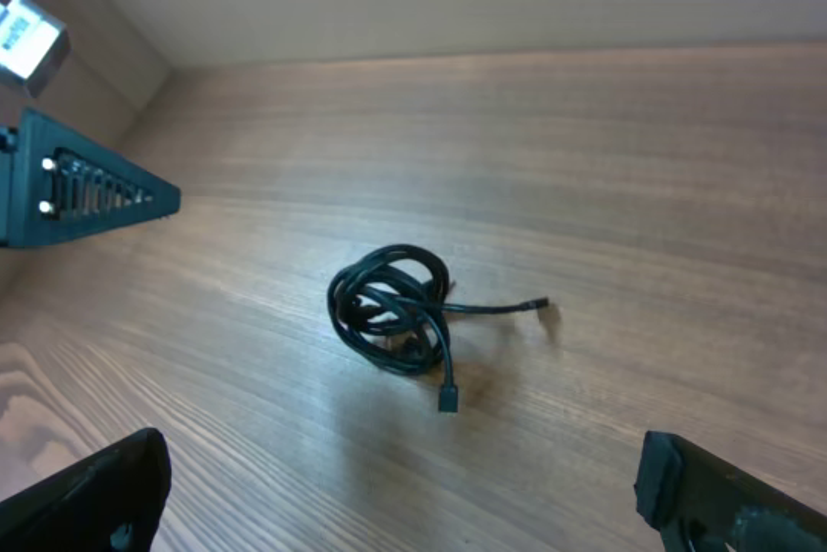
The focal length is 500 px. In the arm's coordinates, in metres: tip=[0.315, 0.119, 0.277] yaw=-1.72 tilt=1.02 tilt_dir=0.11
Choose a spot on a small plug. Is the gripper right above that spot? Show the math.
Small plug: pixel (449, 390)
Going straight down, the gripper lands at: (578, 540)
Gap right in the picture: about -0.077 m
Gap up in the picture: about 0.102 m
Picture right, in the arm's axes = (cos(yaw), sin(yaw)) = (cos(-1.72), sin(-1.72)) = (-0.149, -0.989)
Picture up, in the arm's axes = (-sin(yaw), cos(yaw)) = (0.989, -0.149)
Move = gap right * picture right + gap up * picture up = -0.077 * (-0.149, -0.989) + 0.102 * (0.989, -0.149) = (0.112, 0.061) m
Target = tip + move = (0.315, 0.119) + (0.112, 0.061) = (0.427, 0.180) m
Length of the move = sqrt(0.112^2 + 0.061^2) = 0.128 m
Lined up (within 0.02 m)? 0.128 >= 0.02, so no
